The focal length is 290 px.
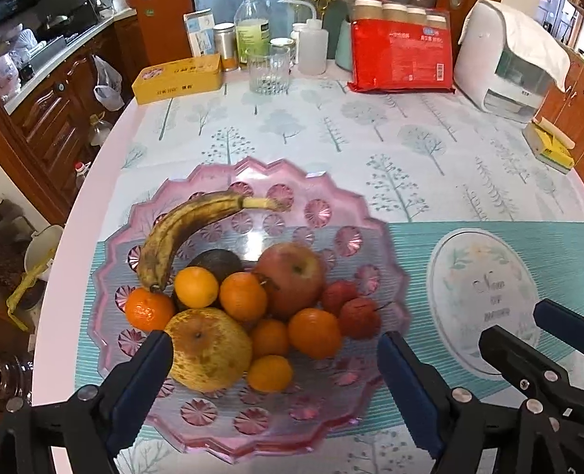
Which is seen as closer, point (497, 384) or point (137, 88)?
point (497, 384)

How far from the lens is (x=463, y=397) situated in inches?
2.60

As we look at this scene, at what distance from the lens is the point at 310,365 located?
0.23m

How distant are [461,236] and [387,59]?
374 millimetres

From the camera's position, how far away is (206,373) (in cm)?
17.8

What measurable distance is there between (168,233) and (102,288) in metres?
0.08

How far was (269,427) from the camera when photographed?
178 millimetres

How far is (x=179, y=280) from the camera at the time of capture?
0.21 m

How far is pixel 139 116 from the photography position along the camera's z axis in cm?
47.5

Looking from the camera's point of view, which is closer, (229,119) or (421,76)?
(229,119)

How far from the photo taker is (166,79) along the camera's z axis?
0.47 meters

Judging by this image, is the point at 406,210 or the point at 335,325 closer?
the point at 335,325

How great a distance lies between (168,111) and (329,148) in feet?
1.02

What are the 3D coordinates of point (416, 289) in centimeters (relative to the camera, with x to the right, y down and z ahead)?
(14.1, 5.6, 29.9)

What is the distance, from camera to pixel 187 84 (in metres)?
0.49

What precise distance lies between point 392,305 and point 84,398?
21.9 cm

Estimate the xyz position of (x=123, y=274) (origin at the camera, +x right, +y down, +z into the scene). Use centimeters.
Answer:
(-16.0, 3.3, 23.9)

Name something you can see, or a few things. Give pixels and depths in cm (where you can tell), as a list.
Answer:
- red apple (292, 277): 23.4 cm
- clear glass (268, 74)
- pink scalloped fruit tray (311, 202): 29.5 cm
- dark avocado (212, 262)
- browned banana (179, 231): 24.5 cm
- yellow box (177, 79): 48.0 cm
